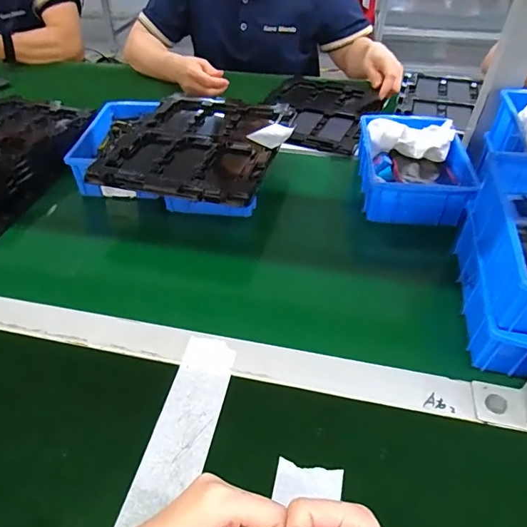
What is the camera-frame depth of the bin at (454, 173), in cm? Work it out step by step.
Edges: (358, 173), (475, 173)
Physical size across the view ~ 16.9 cm
Size in pixels = 475 - 358 = 117 px
Focal length ~ 440 px
Depth = focal length * physical size / size in pixels = 440 * 16.9 / 117 = 63.6 cm
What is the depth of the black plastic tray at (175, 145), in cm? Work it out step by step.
Edges: (84, 179), (293, 114)
Physical size across the view ~ 31.7 cm
Size in pixels = sqrt((293 - 84)**2 + (179 - 114)**2) = 219 px
Depth = focal length * physical size / size in pixels = 440 * 31.7 / 219 = 63.7 cm
